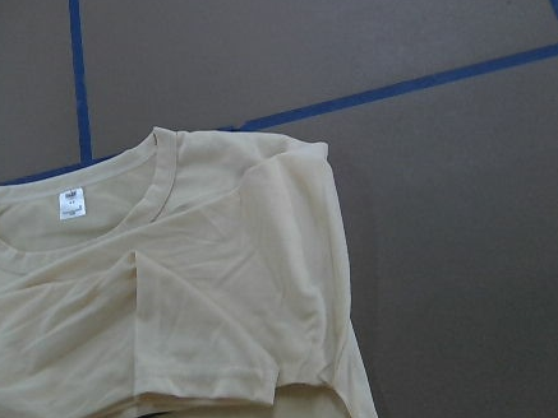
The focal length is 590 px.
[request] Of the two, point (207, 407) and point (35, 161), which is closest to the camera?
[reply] Should be point (207, 407).
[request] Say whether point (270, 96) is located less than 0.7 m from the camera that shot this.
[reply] Yes
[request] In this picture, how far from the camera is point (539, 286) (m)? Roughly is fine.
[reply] It's about 0.40 m away.
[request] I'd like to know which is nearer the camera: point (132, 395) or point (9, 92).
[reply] Point (132, 395), I think.
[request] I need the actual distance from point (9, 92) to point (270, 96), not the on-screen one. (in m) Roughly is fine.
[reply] About 0.24 m apart.
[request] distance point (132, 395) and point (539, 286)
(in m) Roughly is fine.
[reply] Roughly 0.28 m.
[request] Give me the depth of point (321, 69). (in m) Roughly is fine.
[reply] Maybe 0.48 m.
